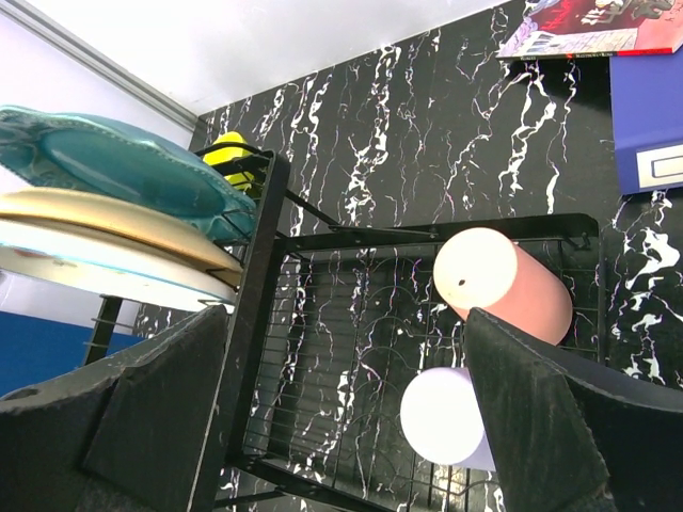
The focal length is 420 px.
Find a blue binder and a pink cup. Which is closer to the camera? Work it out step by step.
Blue binder: at (646, 82), depth ≈ 35.2 cm
Pink cup: at (482, 271), depth ≈ 28.6 cm
Compare the depths: 28.6 < 35.2
Closer: pink cup
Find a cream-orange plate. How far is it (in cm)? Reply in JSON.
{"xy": [153, 228], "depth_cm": 24.9}
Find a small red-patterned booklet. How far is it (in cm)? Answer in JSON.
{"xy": [568, 29], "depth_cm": 44.4}
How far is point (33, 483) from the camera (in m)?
0.061
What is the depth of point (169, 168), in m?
0.296
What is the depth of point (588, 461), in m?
0.072
